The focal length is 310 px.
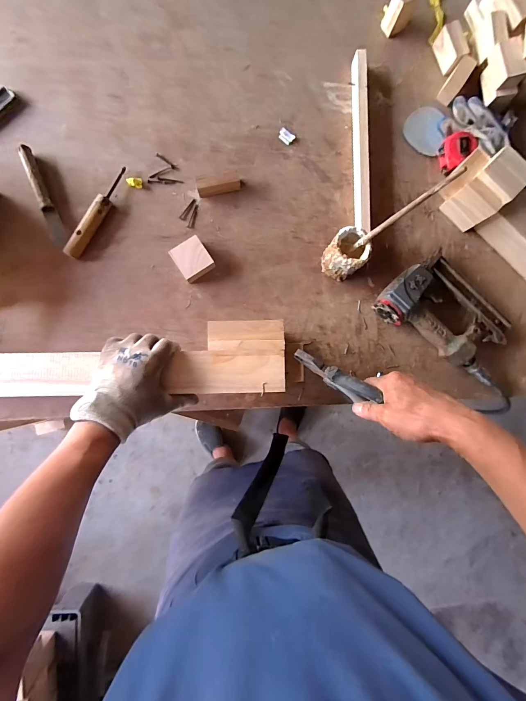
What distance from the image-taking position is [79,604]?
1.168 m

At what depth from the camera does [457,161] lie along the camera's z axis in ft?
1.894

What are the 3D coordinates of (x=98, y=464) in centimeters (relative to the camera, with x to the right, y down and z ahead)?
(-19.4, 13.4, 36.6)

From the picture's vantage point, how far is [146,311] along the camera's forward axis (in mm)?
581

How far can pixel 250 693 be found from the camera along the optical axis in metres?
0.183

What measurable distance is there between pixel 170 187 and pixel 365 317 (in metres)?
0.443

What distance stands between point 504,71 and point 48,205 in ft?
2.701

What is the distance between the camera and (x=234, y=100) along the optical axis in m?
0.581

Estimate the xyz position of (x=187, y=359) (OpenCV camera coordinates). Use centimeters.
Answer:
(-11.4, 1.3, 46.5)

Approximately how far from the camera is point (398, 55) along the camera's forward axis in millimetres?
593

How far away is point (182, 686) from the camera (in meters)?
0.198

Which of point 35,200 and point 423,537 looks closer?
point 35,200

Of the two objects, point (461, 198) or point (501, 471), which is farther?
point (461, 198)

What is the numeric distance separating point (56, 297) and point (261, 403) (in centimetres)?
42.2

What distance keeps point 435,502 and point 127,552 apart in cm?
126.4

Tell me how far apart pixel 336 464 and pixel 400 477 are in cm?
26.2

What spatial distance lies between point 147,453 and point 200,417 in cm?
37.0

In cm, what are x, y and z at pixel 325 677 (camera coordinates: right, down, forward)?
(3.7, 19.3, 18.3)

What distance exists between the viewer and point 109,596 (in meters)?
1.224

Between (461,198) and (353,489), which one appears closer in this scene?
(461,198)

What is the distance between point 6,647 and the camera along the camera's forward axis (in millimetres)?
246

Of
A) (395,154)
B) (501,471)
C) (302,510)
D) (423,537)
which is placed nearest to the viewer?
(501,471)

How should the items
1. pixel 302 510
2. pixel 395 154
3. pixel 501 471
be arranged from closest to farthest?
pixel 501 471
pixel 302 510
pixel 395 154
